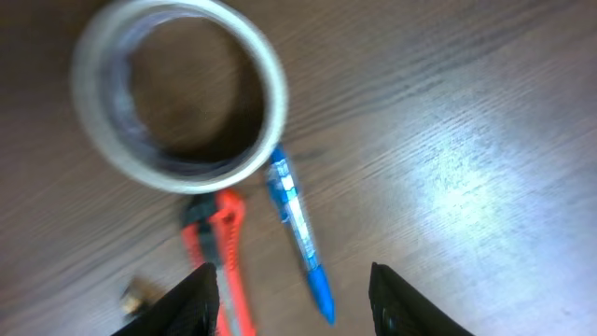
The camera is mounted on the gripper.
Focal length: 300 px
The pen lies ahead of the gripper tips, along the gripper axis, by 8.6 cm.
